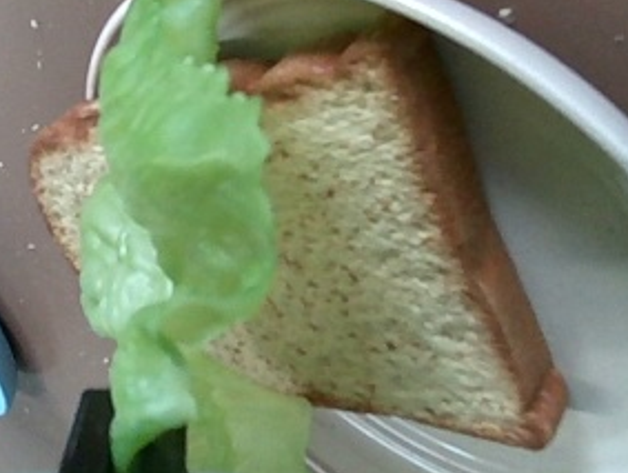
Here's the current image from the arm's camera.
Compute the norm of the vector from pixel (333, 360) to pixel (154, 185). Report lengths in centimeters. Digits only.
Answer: 11.2
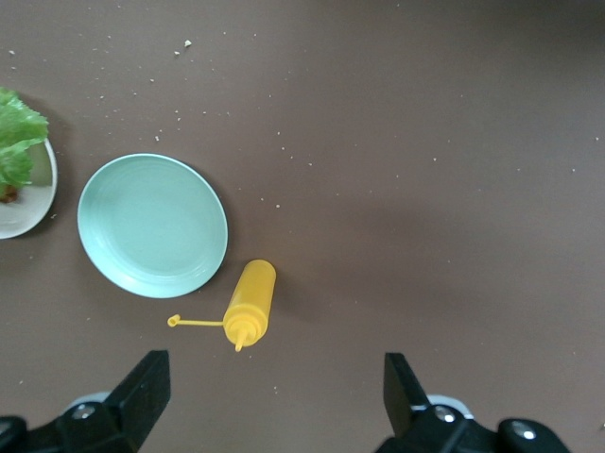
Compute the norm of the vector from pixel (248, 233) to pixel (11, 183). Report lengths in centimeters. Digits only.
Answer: 29.4
